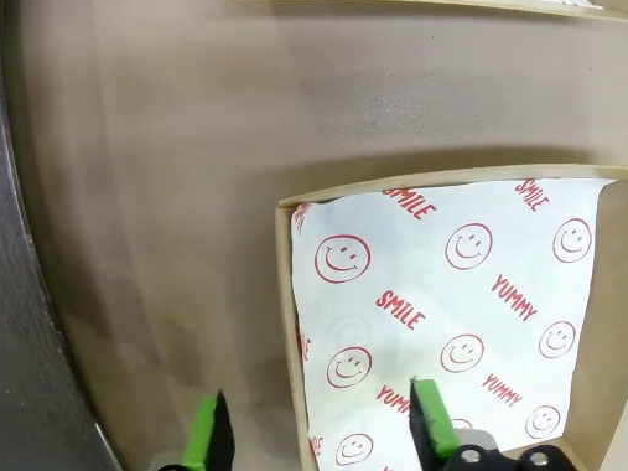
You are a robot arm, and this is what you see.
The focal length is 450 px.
[request] Depth-wise, the spot at 227,94 or the spot at 74,405: which comes first? Answer in a sentence.
[reply] Comparing the spot at 227,94 with the spot at 74,405, the nearer to the camera is the spot at 227,94.
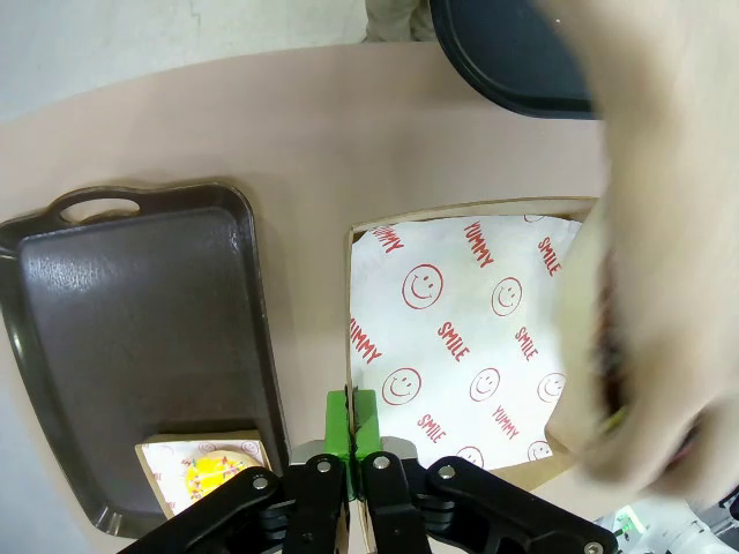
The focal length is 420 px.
[request] Depth-wise, the spot at 244,271 or the spot at 461,439: which comes first? Answer in a sentence.
[reply] Comparing the spot at 244,271 with the spot at 461,439, the nearer to the camera is the spot at 461,439.
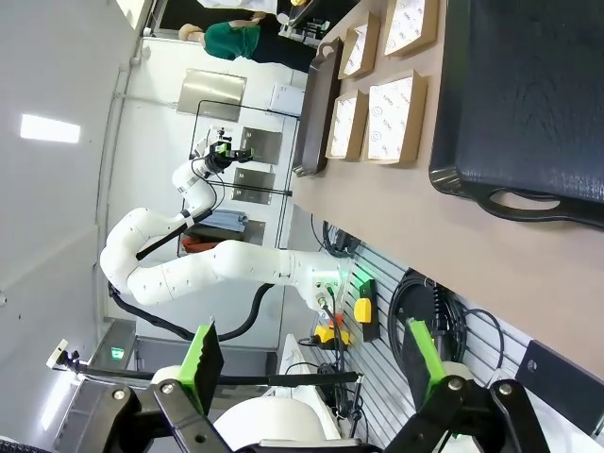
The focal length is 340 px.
[request] Depth-wise, the spot at 346,427 or the spot at 164,18: which comes first? Answer in a sentence.
[reply] Comparing the spot at 346,427 with the spot at 164,18, the nearer to the camera is the spot at 346,427.
